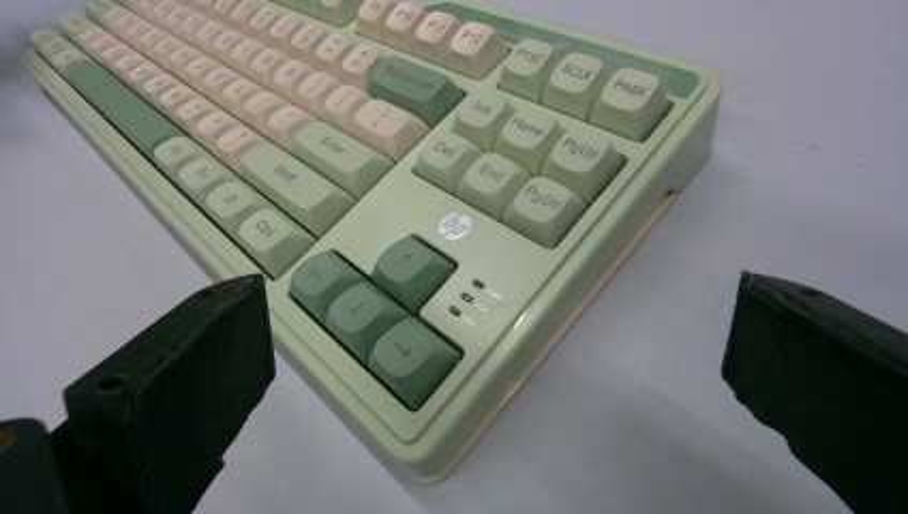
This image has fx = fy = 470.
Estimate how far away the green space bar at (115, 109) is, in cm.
22.2
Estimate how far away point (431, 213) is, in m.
0.146
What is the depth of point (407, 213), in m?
0.148
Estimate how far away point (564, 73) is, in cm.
15.1
